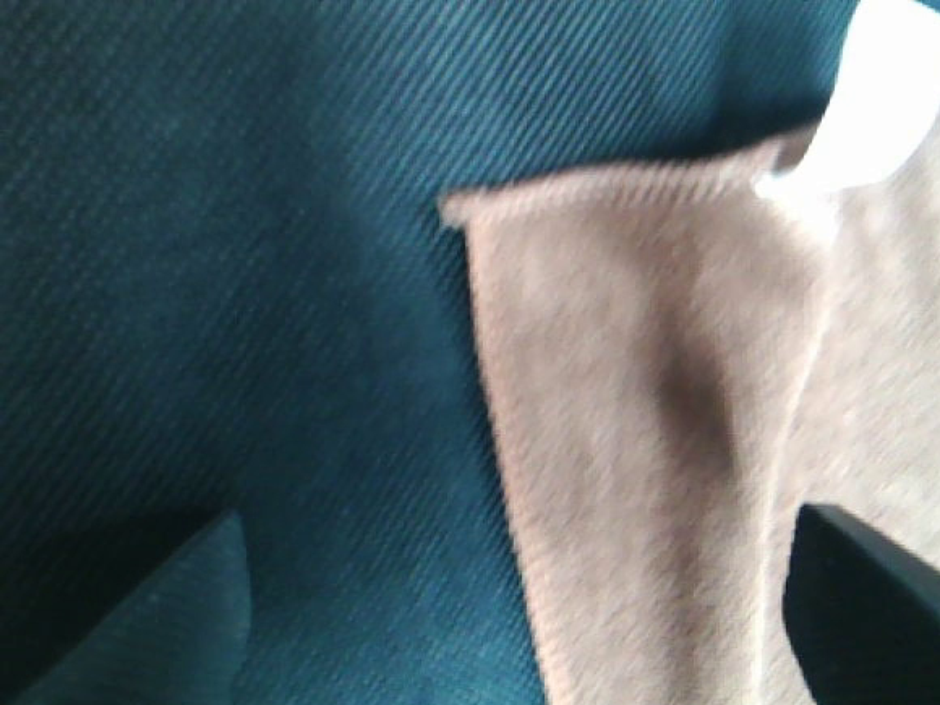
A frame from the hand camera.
<question>Which way must the brown towel @ (707, 363) move to reach the tag @ (901, 47), left or right?</question>
<answer>Right</answer>
<question>Relative to where the tag @ (901, 47) is in the frame, is the brown towel @ (707, 363) up or down?</question>
<answer>Down</answer>
